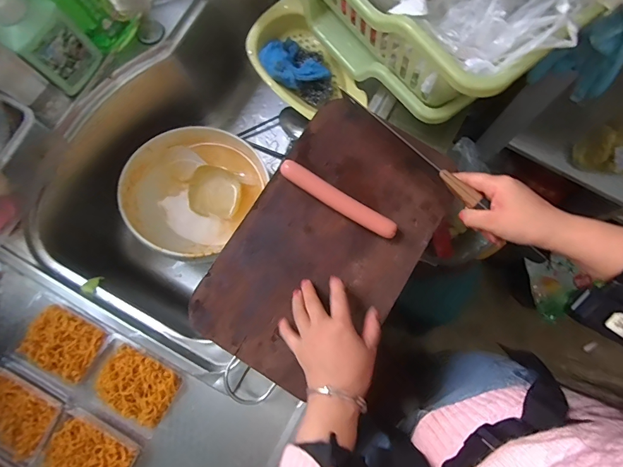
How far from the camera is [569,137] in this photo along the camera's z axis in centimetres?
86.5

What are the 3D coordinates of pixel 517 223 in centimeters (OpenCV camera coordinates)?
(20.4, -1.0, 37.2)

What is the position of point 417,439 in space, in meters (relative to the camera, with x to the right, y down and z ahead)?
(0.103, 0.200, 0.364)

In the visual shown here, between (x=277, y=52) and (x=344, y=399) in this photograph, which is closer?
(x=344, y=399)

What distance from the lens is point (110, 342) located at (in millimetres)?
476

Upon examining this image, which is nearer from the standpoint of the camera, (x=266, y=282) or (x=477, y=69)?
(x=477, y=69)

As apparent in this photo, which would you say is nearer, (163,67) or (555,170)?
(163,67)

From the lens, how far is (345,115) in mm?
507

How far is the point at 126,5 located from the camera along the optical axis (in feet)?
1.137

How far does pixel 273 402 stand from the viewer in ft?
1.632

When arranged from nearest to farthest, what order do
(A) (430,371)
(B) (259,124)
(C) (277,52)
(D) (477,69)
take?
(D) (477,69)
(C) (277,52)
(B) (259,124)
(A) (430,371)

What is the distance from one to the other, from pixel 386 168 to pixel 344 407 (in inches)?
11.70

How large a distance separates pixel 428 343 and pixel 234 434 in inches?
34.58

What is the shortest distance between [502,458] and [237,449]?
0.325 meters

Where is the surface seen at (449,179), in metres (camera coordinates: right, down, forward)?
(0.150, -0.059, 0.407)

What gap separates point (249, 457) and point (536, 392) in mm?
335

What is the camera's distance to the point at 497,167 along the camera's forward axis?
0.956m

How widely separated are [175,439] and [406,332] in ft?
2.922

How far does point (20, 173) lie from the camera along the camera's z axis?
0.489 metres

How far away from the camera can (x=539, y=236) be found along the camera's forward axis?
36.4cm

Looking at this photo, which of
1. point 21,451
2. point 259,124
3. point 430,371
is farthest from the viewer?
point 430,371

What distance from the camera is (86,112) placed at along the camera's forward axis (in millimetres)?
574

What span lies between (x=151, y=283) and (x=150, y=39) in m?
0.394
